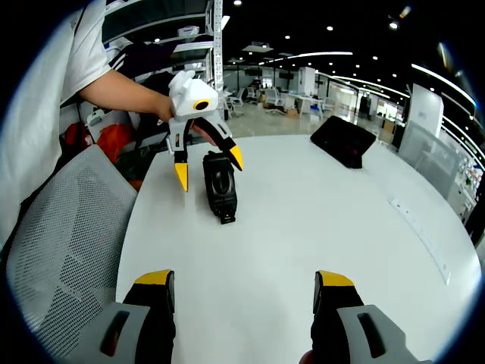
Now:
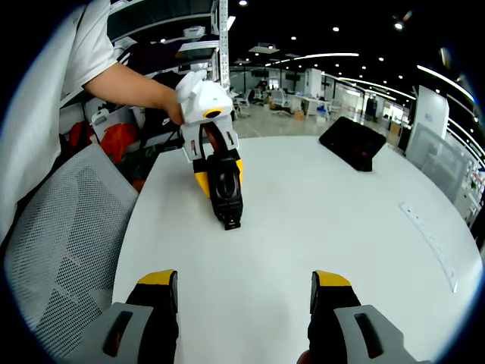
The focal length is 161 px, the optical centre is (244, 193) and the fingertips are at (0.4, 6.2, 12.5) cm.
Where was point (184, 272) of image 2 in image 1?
[182, 270]
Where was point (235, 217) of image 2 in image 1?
[230, 212]
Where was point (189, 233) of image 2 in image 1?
[187, 229]
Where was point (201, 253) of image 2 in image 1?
[199, 248]
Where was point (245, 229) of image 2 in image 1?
[240, 225]
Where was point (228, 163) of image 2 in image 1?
[223, 162]
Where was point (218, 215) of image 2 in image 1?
[214, 210]
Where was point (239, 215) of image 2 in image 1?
[234, 210]
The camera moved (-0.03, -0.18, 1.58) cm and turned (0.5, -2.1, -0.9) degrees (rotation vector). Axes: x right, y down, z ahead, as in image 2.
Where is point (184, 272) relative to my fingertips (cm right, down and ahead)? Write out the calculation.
Same point in image 1: (182, 270)
Lens distortion: too large to triangulate
Estimated depth ≈ 17.6 cm
Right of the camera ≈ -7.6 cm
Down from the camera ≈ 10.1 cm
Offset = (right, down, depth) − fingertips = (-7.6, 10.1, 17.6) − (0.4, 6.2, 12.5) = (-8.0, 3.9, 5.1) cm
Between the fingers? no
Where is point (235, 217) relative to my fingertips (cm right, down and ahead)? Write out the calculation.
Same point in image 1: (230, 212)
Lens distortion: small
Corrected for the turn = (230, 212) rotated by (-0.5, 2.1, 0.9) degrees = (236, 213)
Disparity in y = 213 − 217 = -4 px, too small to triangulate
Estimated depth ≈ 23.3 cm
Right of the camera = (x − centre x) × depth ÷ focal length = (235 − 244) × 23.3 ÷ 161 = -1.3 cm
Down from the camera = (y − centre y) × depth ÷ focal length = (217 − 193) × 23.3 ÷ 161 = 3.5 cm
Offset = (right, down, depth) − fingertips = (-1.3, 3.5, 23.3) − (0.4, 6.2, 12.5) = (-1.7, -2.7, 10.8) cm
Between the fingers? no
